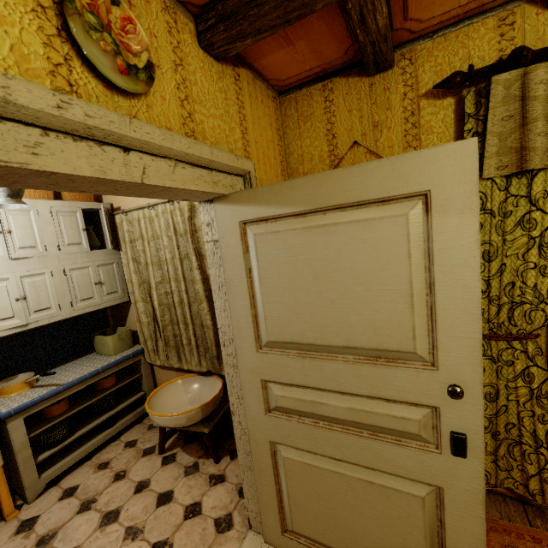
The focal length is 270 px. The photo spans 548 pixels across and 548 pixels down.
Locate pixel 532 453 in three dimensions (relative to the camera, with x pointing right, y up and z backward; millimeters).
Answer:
(1502, -1043, -1594)

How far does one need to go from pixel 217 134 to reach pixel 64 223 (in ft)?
7.10

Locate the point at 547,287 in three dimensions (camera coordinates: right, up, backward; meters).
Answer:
(1.45, -0.07, -1.45)

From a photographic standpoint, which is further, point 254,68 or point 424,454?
point 254,68

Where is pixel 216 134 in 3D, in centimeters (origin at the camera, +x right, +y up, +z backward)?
(-29, 69, -136)

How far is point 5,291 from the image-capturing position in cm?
223

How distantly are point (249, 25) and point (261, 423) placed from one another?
1.95 meters

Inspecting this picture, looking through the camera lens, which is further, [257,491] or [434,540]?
[257,491]

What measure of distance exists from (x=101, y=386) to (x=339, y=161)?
3.16m

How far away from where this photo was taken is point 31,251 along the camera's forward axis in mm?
2404

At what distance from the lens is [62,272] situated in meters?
2.62

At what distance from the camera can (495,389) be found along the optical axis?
64.6 inches

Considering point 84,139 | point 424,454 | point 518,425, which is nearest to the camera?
point 84,139

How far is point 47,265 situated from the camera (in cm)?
252

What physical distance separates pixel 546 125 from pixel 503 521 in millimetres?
2241

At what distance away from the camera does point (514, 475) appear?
169cm

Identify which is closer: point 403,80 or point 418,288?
point 418,288

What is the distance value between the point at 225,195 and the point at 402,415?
1.29 m

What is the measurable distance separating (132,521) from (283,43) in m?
3.26

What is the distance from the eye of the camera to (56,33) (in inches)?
30.1

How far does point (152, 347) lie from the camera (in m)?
3.10

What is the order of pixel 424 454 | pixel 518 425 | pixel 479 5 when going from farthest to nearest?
pixel 518 425 → pixel 479 5 → pixel 424 454

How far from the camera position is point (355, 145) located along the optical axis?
185 centimetres
